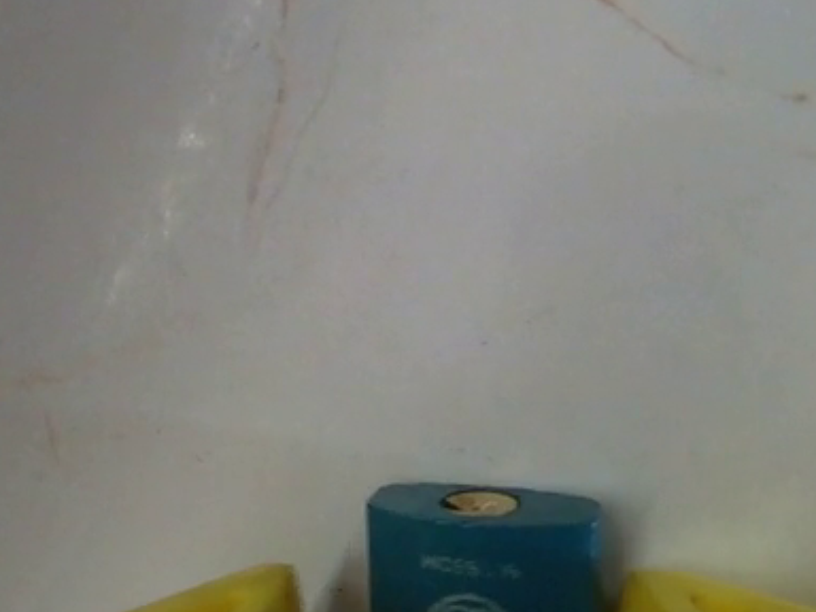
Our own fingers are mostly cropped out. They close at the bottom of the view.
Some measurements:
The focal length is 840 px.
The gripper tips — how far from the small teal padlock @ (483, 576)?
1.2 centimetres

